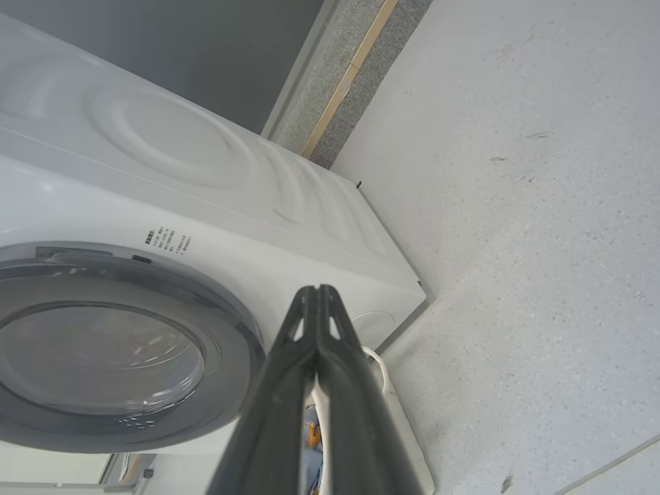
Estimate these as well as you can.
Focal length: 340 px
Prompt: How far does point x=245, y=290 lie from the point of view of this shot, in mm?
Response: roughly 480 millimeters

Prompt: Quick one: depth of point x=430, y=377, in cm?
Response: roughly 59.0 centimeters

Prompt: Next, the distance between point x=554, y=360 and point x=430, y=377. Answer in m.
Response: roughly 0.204 meters

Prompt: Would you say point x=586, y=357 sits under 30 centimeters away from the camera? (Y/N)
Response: N

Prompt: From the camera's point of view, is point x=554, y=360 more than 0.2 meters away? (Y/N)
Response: Y

